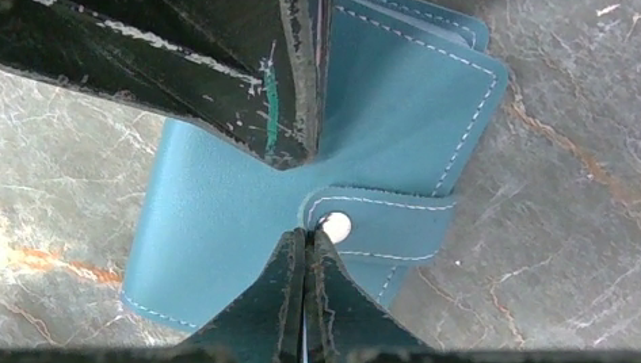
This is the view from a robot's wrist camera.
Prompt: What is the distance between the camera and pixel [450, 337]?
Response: 7.5 inches.

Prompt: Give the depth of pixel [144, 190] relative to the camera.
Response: 6.9 inches.

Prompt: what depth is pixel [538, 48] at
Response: 6.1 inches.

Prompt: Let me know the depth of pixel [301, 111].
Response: 4.6 inches.

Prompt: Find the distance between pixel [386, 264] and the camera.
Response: 6.4 inches.

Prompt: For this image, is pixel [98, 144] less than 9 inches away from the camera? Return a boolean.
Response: True

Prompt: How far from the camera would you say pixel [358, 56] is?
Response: 5.6 inches.

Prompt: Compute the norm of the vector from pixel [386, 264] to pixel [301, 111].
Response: 2.4 inches.

